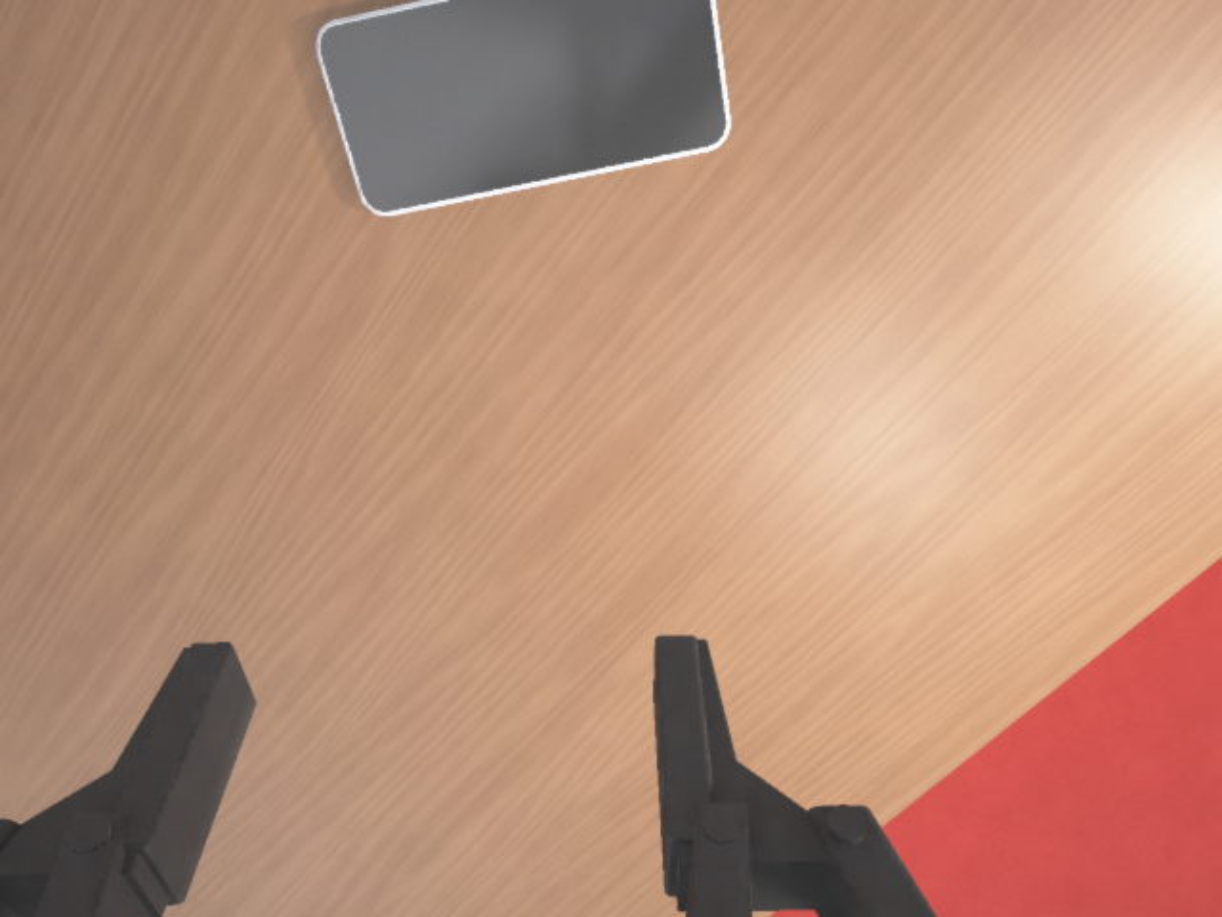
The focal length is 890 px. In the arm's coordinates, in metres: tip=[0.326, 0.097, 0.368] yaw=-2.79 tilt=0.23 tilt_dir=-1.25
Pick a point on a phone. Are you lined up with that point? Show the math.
Phone: pixel (520, 92)
Where the gripper would land: (545, 267)
Gap right in the picture ≈ -0.006 m
Gap up in the picture ≈ 0.071 m
Picture right, in the arm's axes = (cos(yaw), sin(yaw)) = (cos(-2.79), sin(-2.79)) = (-0.939, -0.344)
Picture up, in the arm's axes = (-sin(yaw), cos(yaw)) = (0.344, -0.939)
Move = gap right × picture right + gap up × picture up = -0.006 × (-0.939, -0.344) + 0.071 × (0.344, -0.939) = (0.030, -0.065) m
Target = tip + move = (0.326, 0.097) + (0.030, -0.065) = (0.356, 0.032) m
Length of the move = √(0.030² + (-0.065)²) = 0.072 m
Lined up (within 0.02 m)? 0.072 ≥ 0.02, so no
